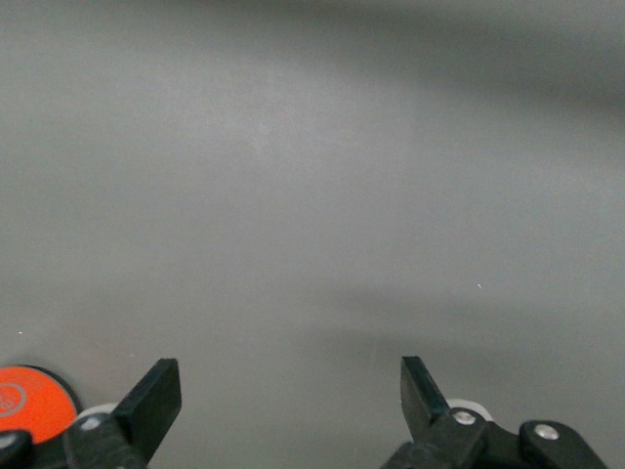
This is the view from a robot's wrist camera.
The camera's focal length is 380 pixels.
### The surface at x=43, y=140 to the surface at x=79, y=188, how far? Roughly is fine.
Straight-line distance, the surface at x=43, y=140 to the surface at x=79, y=188: 88 millimeters.

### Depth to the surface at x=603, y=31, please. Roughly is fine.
From where the picture was taken, the surface at x=603, y=31 is about 511 millimeters away.

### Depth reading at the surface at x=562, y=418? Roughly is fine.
The surface at x=562, y=418 lies at roughly 579 millimeters from the camera.

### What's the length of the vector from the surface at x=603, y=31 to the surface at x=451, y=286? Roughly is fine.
The direct distance between the surface at x=603, y=31 and the surface at x=451, y=286 works out to 402 millimeters.

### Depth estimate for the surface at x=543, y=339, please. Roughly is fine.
The depth at the surface at x=543, y=339 is 566 millimeters.

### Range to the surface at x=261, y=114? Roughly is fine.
The surface at x=261, y=114 sits 546 millimeters from the camera.

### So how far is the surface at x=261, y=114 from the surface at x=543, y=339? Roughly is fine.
The real-world distance between the surface at x=261, y=114 and the surface at x=543, y=339 is approximately 537 millimeters.

